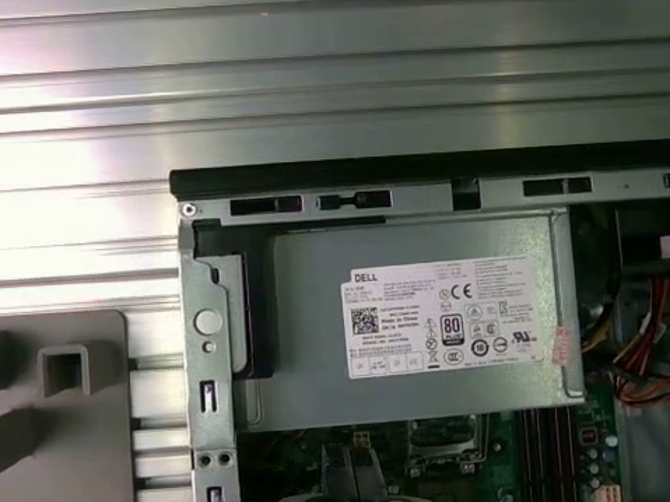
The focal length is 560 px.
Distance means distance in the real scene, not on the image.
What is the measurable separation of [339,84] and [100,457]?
0.298 m

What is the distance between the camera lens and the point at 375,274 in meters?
0.218

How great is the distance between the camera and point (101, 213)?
36.8cm

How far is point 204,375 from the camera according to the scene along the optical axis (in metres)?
0.197

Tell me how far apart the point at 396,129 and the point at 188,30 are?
0.160 metres

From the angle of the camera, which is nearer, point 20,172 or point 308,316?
point 308,316

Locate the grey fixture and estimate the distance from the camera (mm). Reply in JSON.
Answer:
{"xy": [73, 463], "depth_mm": 351}

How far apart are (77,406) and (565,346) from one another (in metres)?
0.299

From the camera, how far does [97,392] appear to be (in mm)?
356

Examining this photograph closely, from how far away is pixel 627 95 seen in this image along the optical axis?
400 millimetres

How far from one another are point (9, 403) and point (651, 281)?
412 mm

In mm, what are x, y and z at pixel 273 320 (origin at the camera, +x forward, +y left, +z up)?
(213, 24, -27)

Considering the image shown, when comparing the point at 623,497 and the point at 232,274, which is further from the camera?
the point at 623,497

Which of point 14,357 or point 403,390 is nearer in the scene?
point 403,390

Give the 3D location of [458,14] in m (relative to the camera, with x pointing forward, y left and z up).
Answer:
(0.394, -0.086, 0.166)

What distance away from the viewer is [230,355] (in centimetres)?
19.9

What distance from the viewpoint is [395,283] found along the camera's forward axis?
0.219 m

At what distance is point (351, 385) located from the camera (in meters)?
0.215
